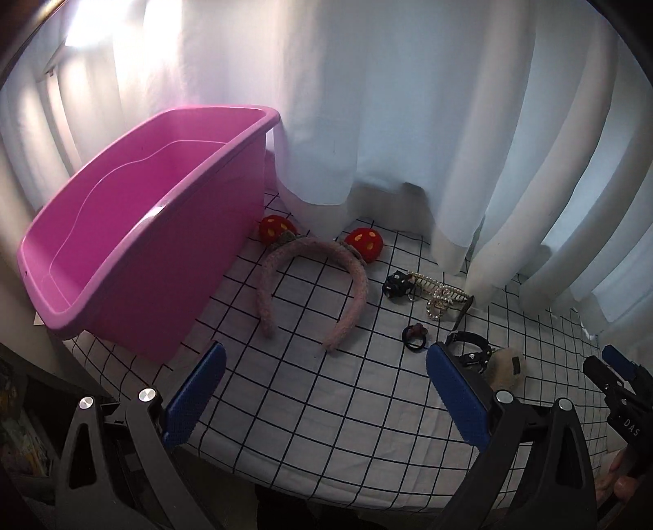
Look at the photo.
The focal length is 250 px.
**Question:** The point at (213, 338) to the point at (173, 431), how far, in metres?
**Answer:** 0.259 m

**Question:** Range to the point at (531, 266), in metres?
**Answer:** 0.378 m

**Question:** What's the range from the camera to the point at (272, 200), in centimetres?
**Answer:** 44.4 cm

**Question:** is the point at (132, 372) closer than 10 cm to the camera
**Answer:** no

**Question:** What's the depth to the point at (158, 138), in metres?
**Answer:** 0.314 m

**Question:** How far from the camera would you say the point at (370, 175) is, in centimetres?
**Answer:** 37.0 cm

